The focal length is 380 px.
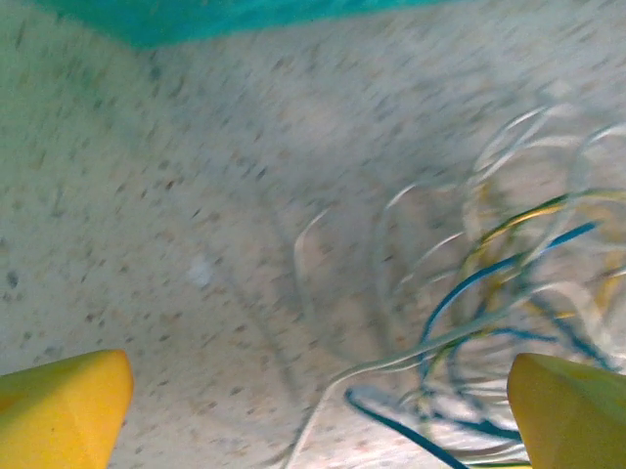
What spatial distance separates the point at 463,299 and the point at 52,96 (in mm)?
158

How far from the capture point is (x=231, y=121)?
131 mm

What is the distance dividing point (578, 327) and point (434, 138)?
0.267ft

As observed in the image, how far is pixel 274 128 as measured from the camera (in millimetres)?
131

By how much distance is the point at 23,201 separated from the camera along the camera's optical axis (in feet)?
0.42

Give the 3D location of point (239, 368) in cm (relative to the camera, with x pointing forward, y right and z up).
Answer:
(12.7, -2.5, -4.5)

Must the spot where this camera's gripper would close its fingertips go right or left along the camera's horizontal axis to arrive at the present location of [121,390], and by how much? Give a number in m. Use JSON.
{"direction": "left", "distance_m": 0.048}

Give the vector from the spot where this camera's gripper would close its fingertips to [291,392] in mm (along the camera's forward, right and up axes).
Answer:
(34, -8, -19)

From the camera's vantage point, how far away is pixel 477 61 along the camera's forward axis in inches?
5.22

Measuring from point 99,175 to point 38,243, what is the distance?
1.22 inches

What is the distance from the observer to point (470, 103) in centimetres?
13.2

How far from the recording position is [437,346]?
0.13 metres

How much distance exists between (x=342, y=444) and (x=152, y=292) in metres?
0.08

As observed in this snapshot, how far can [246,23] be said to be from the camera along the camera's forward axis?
13.1cm

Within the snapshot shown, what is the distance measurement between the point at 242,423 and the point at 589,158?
0.15 metres

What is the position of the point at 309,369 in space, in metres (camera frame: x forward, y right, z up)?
(0.128, -0.001, -0.046)

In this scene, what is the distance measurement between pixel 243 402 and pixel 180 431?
0.076 feet

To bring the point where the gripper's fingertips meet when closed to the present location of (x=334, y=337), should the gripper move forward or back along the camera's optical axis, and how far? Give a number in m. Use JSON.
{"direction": "forward", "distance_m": 0.035}

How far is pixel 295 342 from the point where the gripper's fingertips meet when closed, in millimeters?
36

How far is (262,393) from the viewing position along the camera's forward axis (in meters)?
0.13

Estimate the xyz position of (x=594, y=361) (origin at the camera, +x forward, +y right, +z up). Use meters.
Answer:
(0.128, 0.096, -0.043)

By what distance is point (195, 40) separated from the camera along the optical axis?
0.13 m
